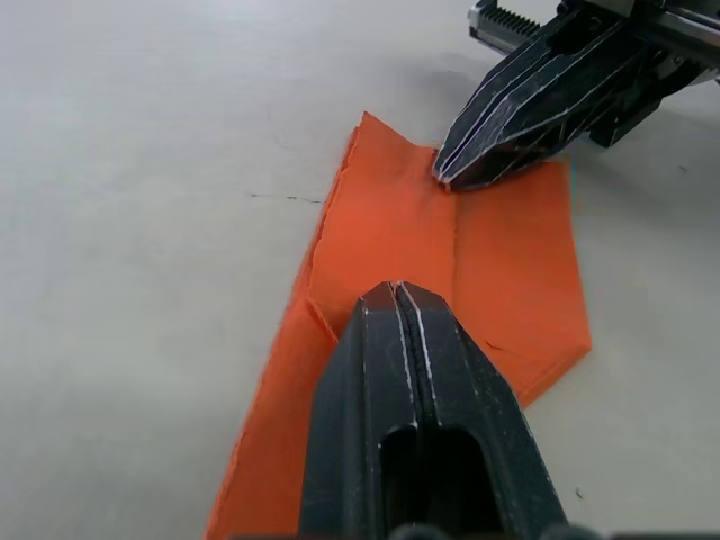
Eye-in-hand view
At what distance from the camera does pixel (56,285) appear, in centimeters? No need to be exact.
10

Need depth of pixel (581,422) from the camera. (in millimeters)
93

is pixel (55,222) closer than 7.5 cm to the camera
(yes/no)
no

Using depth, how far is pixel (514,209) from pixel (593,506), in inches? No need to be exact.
3

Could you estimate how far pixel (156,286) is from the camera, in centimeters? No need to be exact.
10

